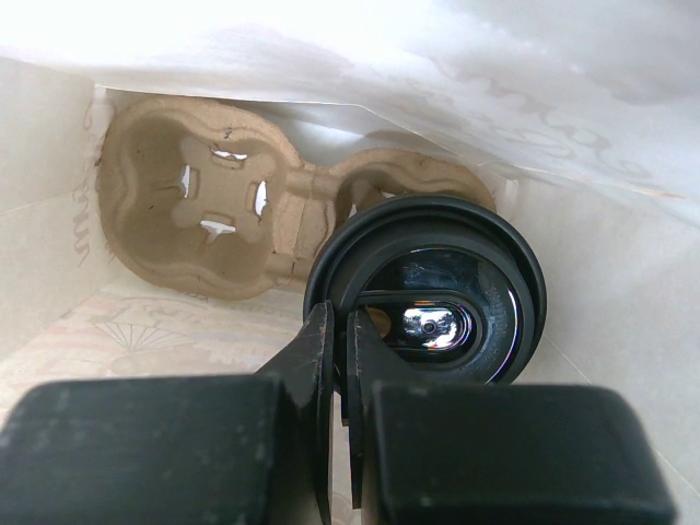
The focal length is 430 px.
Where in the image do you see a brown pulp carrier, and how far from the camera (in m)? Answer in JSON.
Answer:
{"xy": [208, 208], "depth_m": 0.271}

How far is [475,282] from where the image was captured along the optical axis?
0.15 metres

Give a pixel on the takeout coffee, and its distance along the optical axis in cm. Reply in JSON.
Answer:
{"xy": [459, 257], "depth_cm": 14.8}

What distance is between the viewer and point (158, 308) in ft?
0.83

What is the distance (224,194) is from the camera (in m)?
0.27

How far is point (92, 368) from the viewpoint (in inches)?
7.40

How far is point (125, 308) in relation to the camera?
244 mm

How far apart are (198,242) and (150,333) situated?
0.07 m

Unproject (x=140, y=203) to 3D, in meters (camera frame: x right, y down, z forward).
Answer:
(-0.131, -0.036, 0.265)

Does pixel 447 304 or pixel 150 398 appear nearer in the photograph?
pixel 150 398

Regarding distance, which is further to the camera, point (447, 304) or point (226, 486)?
point (447, 304)

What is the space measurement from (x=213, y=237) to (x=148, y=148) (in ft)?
0.21

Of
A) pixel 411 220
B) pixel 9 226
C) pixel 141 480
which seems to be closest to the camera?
pixel 141 480

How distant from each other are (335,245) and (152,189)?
0.552 feet

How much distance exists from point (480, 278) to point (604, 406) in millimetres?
117

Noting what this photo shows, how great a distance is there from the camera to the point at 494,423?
0.106 feet

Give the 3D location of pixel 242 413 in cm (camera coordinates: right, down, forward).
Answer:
(-0.9, 1.2, 3.5)

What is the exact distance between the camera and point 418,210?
0.486 ft

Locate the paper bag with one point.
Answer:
(613,328)

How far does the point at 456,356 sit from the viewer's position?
155mm
